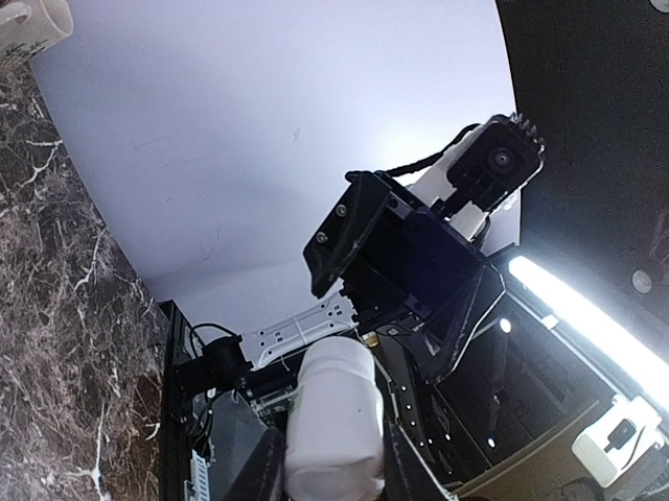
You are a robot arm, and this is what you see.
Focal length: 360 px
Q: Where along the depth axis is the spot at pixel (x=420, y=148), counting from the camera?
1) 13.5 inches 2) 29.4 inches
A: 2
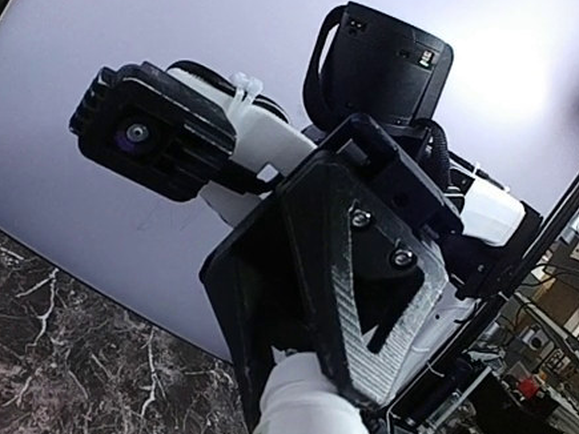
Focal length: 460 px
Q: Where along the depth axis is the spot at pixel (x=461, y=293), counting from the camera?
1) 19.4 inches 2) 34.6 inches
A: 1
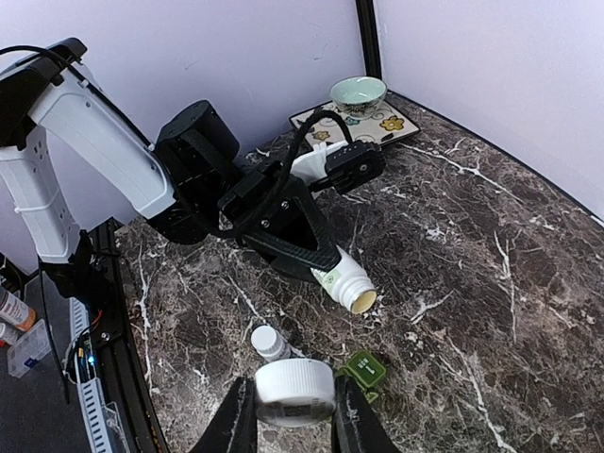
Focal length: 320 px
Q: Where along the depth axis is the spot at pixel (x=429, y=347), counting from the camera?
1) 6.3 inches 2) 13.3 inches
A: 2
